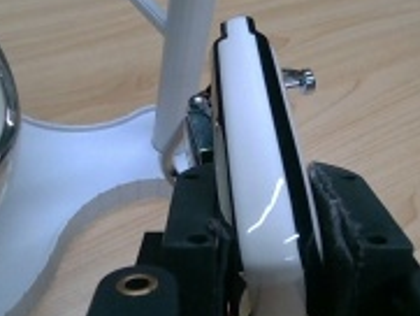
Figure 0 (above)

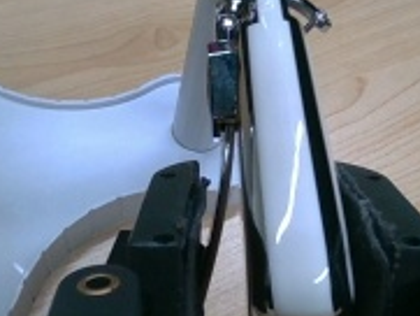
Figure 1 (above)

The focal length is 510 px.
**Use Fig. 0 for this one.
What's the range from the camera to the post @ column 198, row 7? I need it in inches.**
about 8.2 inches

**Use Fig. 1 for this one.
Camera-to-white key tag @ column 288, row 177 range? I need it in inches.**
about 3.3 inches

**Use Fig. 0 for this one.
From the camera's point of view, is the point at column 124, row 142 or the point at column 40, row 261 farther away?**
the point at column 124, row 142

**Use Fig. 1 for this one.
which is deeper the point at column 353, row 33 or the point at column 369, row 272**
the point at column 353, row 33

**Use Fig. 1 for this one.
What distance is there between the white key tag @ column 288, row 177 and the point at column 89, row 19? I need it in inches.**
about 7.3 inches

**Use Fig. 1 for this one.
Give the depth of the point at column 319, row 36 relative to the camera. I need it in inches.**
about 10.4 inches

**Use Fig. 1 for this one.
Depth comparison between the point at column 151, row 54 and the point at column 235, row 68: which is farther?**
the point at column 151, row 54

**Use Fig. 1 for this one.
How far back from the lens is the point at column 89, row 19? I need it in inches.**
about 9.6 inches

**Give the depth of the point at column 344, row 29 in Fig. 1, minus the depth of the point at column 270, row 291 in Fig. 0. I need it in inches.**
7.4 inches

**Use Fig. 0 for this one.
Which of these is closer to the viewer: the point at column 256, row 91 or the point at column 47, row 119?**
the point at column 256, row 91

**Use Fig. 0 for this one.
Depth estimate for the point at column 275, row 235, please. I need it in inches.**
about 3.3 inches

